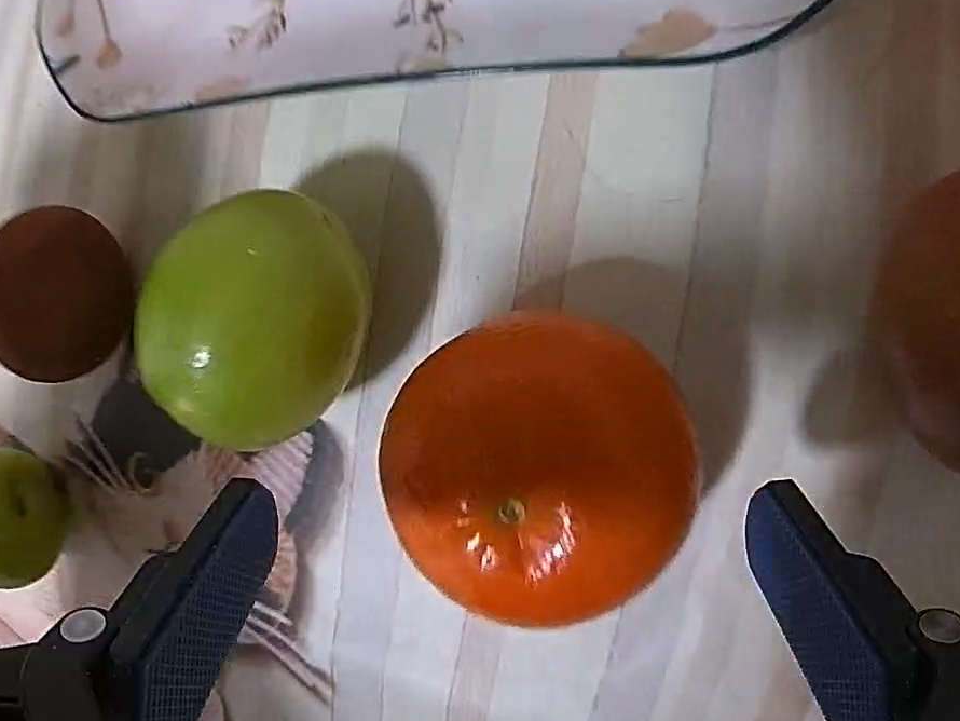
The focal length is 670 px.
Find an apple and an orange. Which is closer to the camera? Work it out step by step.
Apple: pixel (252, 311), depth ~ 13.1 cm
Orange: pixel (540, 462), depth ~ 11.1 cm
Compare the depths: 11.1 < 13.1
Answer: orange
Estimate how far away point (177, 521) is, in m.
0.197
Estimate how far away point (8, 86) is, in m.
0.228
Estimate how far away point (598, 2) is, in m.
0.144
